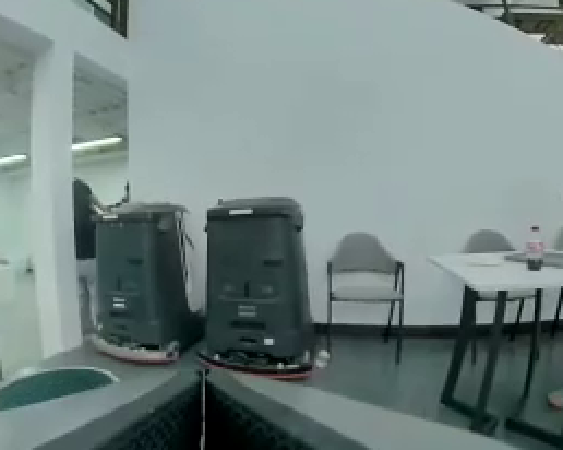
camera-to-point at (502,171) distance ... 2.35m
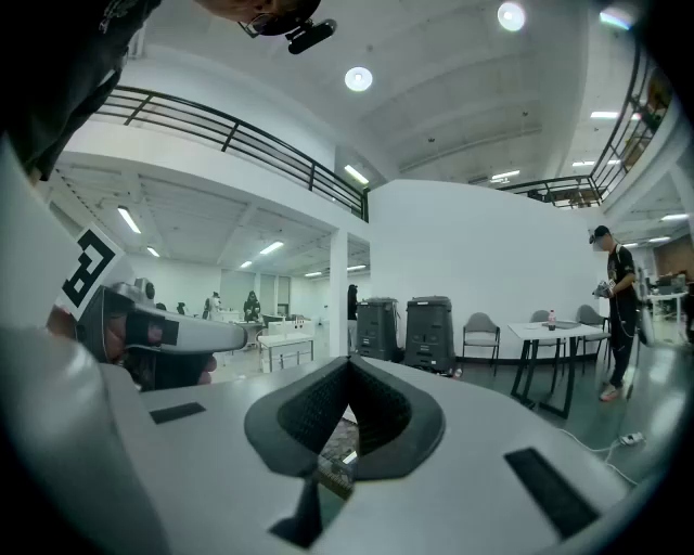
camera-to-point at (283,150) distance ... 2.32m
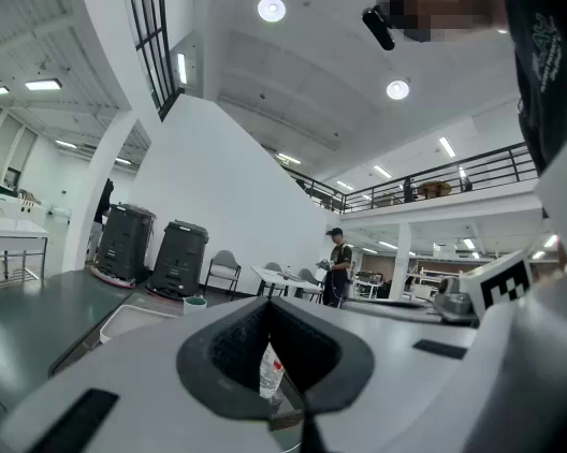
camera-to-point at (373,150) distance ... 5.26m
